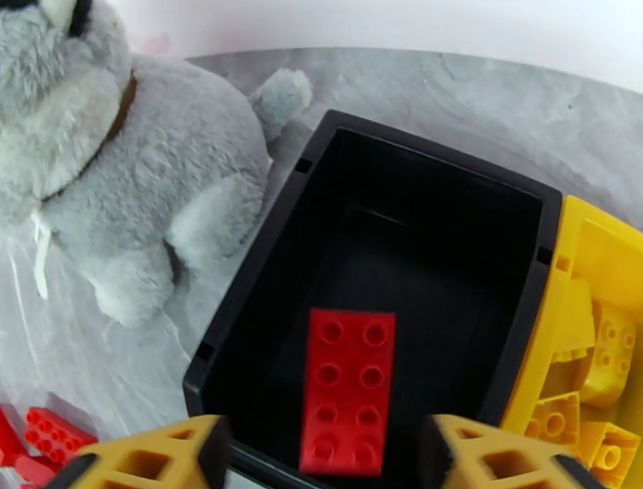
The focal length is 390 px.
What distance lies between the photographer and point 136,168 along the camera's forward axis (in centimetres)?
15.6

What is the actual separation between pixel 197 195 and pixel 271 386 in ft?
0.370

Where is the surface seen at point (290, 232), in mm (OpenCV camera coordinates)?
(-14, -5, 170)

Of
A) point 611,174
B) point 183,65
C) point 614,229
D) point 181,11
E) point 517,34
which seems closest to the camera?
point 614,229

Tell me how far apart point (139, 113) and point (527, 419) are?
20.4cm

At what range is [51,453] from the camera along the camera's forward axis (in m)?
0.187

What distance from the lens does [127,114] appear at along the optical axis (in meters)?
0.149

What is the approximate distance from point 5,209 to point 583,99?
1.285 ft

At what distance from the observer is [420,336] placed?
0.211m

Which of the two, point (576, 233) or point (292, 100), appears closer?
point (576, 233)

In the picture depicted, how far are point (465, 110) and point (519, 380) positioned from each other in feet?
0.680

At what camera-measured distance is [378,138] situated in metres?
0.170

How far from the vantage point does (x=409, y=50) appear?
293 mm

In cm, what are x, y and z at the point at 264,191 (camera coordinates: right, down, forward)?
(-3.5, -3.2, 23.4)

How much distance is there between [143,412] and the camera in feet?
0.705

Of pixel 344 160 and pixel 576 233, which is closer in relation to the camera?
pixel 576 233

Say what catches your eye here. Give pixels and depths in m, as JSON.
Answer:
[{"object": "black bin", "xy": [450, 157], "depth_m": 0.163}, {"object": "plush dog", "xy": [81, 143], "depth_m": 0.121}, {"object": "yellow bin", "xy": [579, 226], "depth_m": 0.142}]

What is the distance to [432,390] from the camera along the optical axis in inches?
7.80
